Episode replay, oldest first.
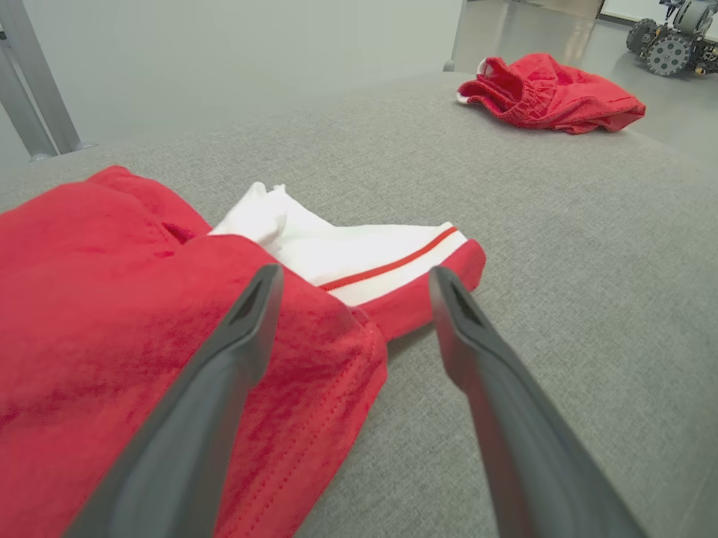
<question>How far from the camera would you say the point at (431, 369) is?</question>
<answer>18.2 centimetres</answer>
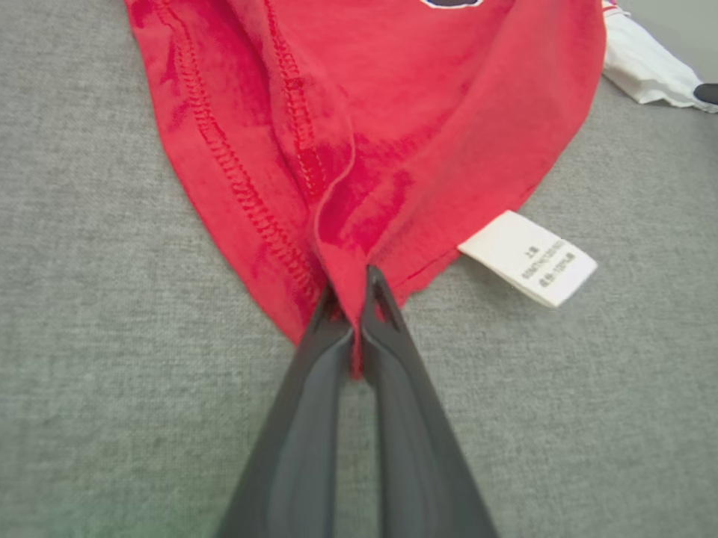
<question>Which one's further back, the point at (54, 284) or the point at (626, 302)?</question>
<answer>The point at (626, 302)</answer>
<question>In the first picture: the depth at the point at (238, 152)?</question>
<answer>30.6 centimetres</answer>
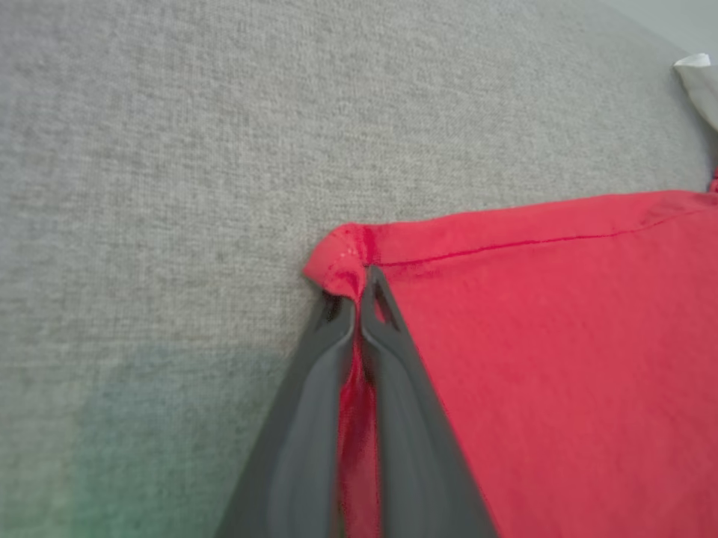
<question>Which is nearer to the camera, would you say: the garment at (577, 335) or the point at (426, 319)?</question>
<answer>The point at (426, 319)</answer>
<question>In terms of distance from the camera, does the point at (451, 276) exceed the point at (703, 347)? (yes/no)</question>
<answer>No</answer>
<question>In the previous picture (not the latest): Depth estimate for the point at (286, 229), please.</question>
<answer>10.4 centimetres</answer>
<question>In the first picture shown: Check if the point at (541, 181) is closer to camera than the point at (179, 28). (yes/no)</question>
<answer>Yes</answer>
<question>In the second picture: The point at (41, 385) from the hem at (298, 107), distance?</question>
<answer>9.8 centimetres</answer>
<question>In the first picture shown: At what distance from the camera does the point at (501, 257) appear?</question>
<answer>24.2 centimetres</answer>
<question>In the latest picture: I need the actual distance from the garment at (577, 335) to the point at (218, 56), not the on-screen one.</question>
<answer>13.8 centimetres</answer>
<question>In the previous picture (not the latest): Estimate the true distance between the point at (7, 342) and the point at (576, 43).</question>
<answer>23.7 centimetres</answer>
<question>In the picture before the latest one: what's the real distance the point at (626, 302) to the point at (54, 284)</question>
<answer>17.4 centimetres</answer>
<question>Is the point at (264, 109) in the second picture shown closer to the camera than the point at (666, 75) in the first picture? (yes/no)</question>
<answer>Yes</answer>
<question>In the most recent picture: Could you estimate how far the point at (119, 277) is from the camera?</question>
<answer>7.2 centimetres</answer>
